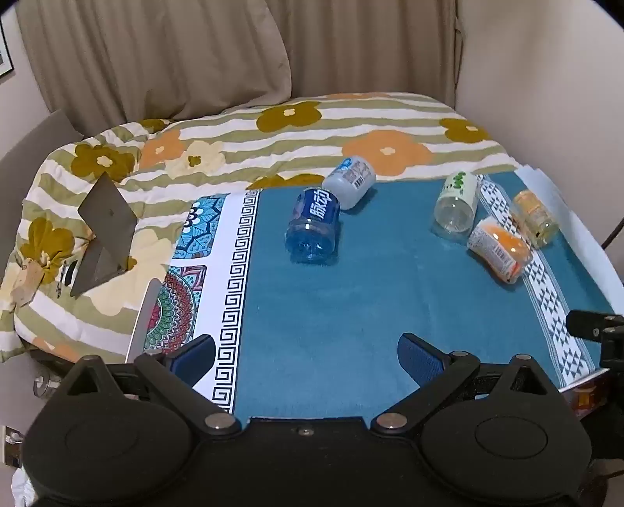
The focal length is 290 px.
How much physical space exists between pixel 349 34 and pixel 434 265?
1337mm

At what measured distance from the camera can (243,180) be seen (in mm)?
862

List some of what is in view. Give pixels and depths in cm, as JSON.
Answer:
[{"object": "grey-white cup", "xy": [351, 179], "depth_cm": 40.6}, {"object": "orange cup", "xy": [499, 247], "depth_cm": 31.3}, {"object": "flowered striped quilt", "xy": [272, 132], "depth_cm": 101.0}, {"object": "teal cloth", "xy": [351, 292], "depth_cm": 35.7}, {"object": "grey folded stand", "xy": [105, 229], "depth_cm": 61.4}, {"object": "yellow cup", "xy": [535, 218], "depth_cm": 33.7}]

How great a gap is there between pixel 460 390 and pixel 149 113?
174.5 cm

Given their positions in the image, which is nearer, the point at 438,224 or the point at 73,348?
the point at 438,224

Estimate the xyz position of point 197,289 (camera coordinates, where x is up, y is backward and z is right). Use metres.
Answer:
(-0.027, -0.383, -0.151)

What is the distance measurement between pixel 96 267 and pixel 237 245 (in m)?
0.56

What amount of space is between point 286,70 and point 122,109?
0.93m

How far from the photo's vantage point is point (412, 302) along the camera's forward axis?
33.8cm

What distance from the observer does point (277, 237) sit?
428mm

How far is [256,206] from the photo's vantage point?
474 mm

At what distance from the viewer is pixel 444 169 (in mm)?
776

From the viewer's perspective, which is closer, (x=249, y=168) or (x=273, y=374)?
(x=273, y=374)

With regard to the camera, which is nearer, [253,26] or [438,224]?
[438,224]

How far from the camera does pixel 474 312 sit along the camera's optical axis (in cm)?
31.6

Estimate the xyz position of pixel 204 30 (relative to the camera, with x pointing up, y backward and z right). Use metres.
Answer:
(1.106, -0.934, -0.468)

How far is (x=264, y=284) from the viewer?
1.237ft

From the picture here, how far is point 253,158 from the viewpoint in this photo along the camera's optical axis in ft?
3.06
